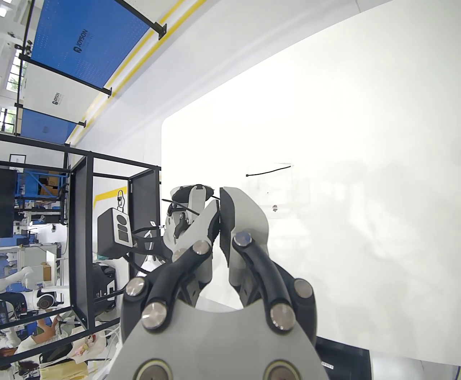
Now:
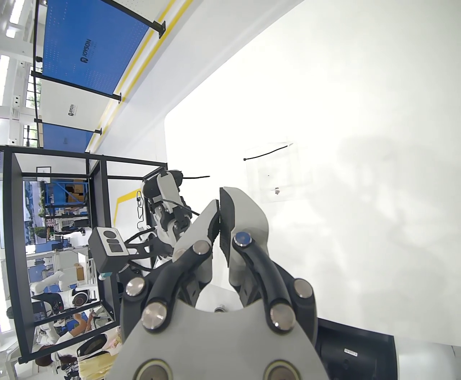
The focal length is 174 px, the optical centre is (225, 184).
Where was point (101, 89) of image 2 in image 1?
[91, 81]
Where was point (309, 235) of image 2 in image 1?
[303, 253]
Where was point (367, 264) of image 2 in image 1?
[355, 283]
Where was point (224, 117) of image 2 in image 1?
[227, 131]
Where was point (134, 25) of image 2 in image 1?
[135, 23]
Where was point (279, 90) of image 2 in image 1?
[284, 114]
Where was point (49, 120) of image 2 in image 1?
[30, 106]
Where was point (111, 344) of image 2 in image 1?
[77, 352]
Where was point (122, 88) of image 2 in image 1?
[114, 83]
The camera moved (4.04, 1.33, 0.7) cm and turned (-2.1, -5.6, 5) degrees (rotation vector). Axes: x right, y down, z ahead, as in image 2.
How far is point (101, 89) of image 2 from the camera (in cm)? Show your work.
Same point in image 1: (91, 81)
Lens distortion: too large to triangulate
Depth ≈ 257.3 cm
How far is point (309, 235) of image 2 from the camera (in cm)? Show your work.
Same point in image 1: (303, 253)
Lens distortion: small
Without the rotation = (303, 253) rotated by (2.1, 5.6, -5) degrees = (329, 241)
Parallax in x = 329 − 309 = 20 px
Pixels from centre = 329 − 225 = 104 px
Depth = (focal length × move right − pixels from centre × move ahead) ÷ parallax = (174 × 4.04 − 104 × 0.7) ÷ 20 = (702.96 − 72.8) ÷ 20 = 630.16 ÷ 20 = 31.5 cm
